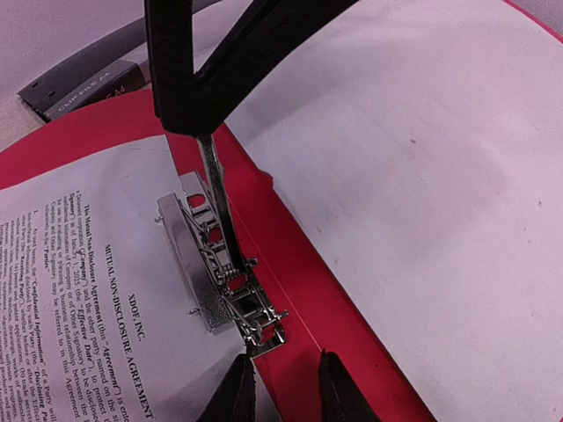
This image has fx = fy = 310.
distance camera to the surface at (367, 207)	0.13 m.
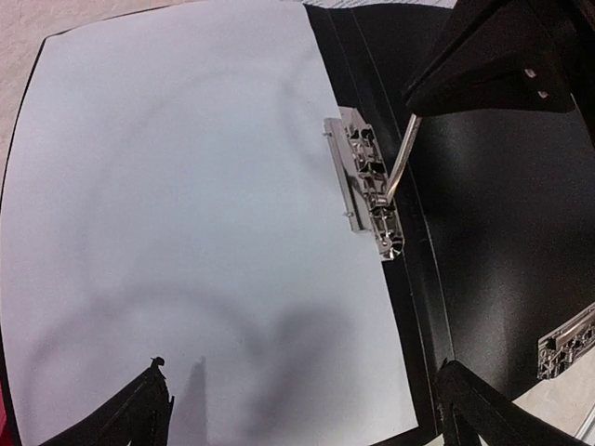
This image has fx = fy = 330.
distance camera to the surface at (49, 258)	0.15 m.
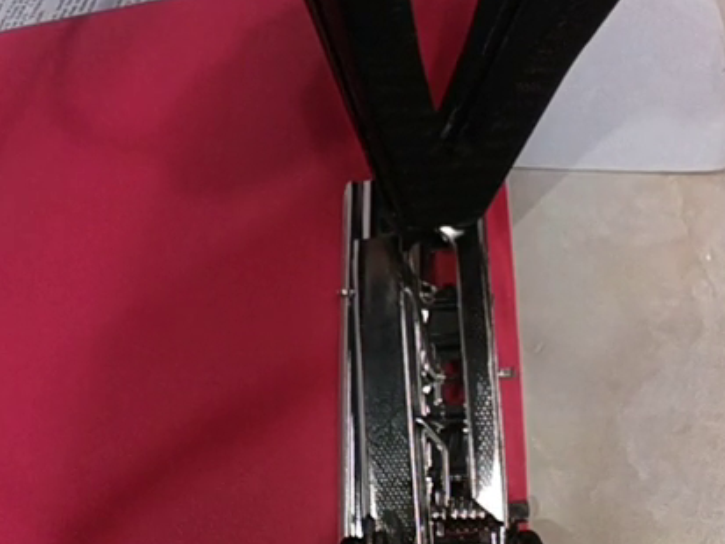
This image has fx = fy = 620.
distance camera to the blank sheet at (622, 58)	0.13 m.
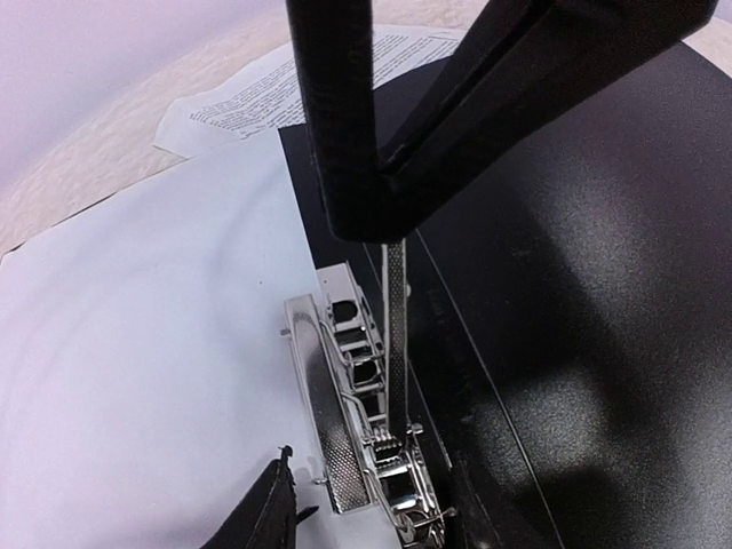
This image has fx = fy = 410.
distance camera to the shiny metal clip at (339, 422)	0.11 m.
